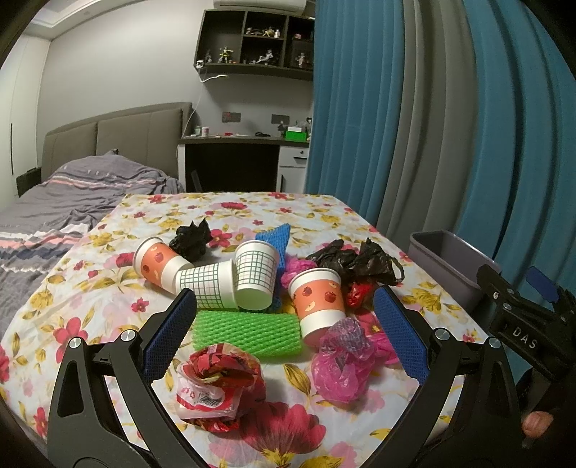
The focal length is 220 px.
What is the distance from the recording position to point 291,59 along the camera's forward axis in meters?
1.480

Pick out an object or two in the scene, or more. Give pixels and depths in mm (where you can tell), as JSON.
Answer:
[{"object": "pink bag", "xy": [342, 364], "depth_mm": 165}, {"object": "grey bin", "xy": [446, 259]}, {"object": "black bag", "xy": [356, 261], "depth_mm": 285}, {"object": "desk", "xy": [234, 158], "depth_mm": 1657}, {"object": "green foam net", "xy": [248, 333]}, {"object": "floral tablecloth", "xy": [230, 212], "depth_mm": 619}]

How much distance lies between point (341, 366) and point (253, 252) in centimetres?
18.7

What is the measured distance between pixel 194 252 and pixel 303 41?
1987 mm

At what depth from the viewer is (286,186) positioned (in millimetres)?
1613

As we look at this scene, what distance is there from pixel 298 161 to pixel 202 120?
3.323 ft

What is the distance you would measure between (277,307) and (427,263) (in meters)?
0.339

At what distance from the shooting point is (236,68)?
56.36 inches

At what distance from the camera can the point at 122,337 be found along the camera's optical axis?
0.059 meters

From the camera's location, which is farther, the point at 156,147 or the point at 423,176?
the point at 156,147

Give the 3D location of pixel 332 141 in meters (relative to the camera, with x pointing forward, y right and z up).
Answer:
(1.139, 0.260, 0.491)

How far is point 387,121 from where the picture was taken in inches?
25.34

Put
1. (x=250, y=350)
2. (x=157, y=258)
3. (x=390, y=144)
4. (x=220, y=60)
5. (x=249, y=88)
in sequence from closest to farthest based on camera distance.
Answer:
1. (x=250, y=350)
2. (x=157, y=258)
3. (x=390, y=144)
4. (x=220, y=60)
5. (x=249, y=88)

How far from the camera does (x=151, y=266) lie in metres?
0.285

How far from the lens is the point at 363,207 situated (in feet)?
2.741

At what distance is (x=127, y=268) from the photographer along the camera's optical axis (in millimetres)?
335

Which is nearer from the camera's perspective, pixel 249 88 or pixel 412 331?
pixel 412 331

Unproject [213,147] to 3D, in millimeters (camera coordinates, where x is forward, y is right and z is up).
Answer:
(1604, -574, 655)
